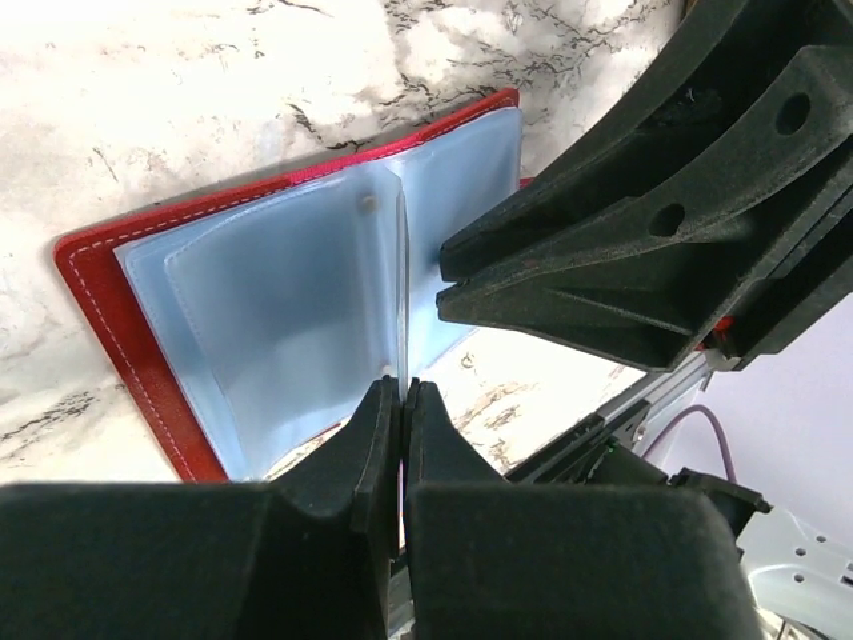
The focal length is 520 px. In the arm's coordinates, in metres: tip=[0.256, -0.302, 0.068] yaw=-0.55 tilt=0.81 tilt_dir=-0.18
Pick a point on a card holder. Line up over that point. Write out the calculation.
Card holder: at (268, 299)
Spot straight below the gripper: (319, 329)
Offset right in the picture ~ -0.015 m
Offset up in the picture ~ 0.018 m
Picture right, in the arm's axes = (cos(yaw), sin(yaw)) = (cos(-0.55), sin(-0.55)) = (0.853, -0.523)
Picture up, in the arm's axes = (-sin(yaw), cos(yaw)) = (0.523, 0.853)
Move = offset right * picture right + offset up * picture up = -0.015 * (0.853, -0.523) + 0.018 * (0.523, 0.853) = (-0.003, 0.023) m
New position = tip + move = (0.256, -0.302) + (-0.003, 0.023) = (0.253, -0.279) m
Length of the move = sqrt((-0.003)**2 + 0.023**2) = 0.023 m
Lined up to begin with (within 0.02 m)? 0.023 >= 0.02, so no
